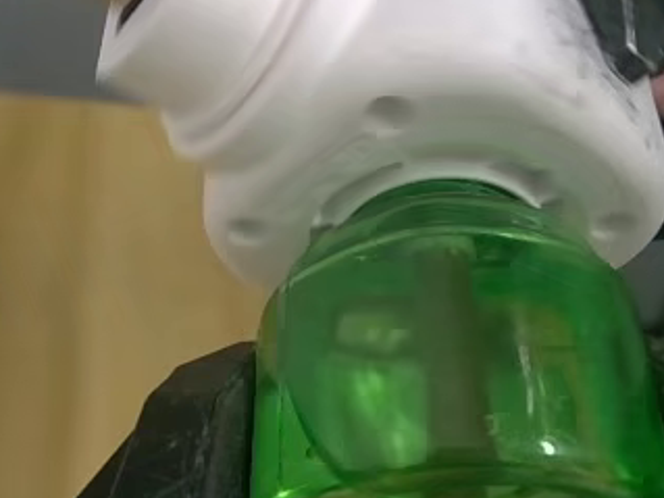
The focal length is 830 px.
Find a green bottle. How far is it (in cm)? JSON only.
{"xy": [463, 432], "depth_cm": 6.8}
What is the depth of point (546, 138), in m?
0.087
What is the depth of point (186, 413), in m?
0.075
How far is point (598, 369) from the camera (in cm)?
7.4
